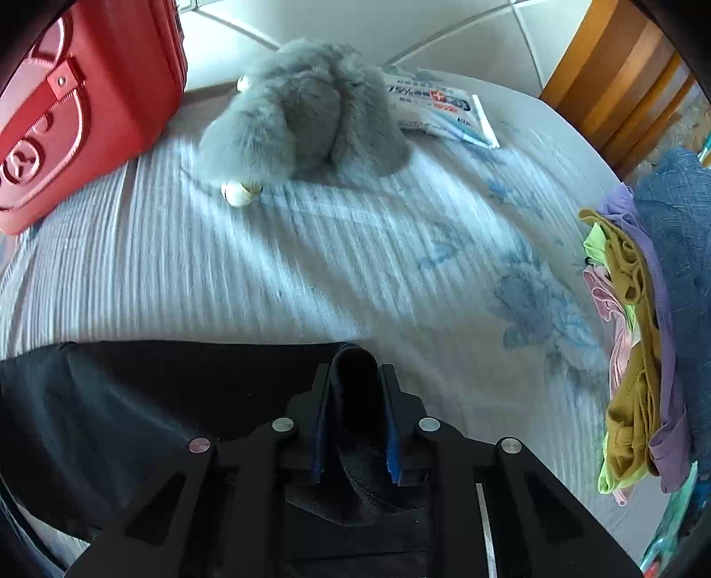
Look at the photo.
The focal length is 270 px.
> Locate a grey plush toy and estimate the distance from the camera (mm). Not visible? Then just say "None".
(301, 120), 134 millimetres
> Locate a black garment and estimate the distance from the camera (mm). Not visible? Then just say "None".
(133, 399), 113 millimetres
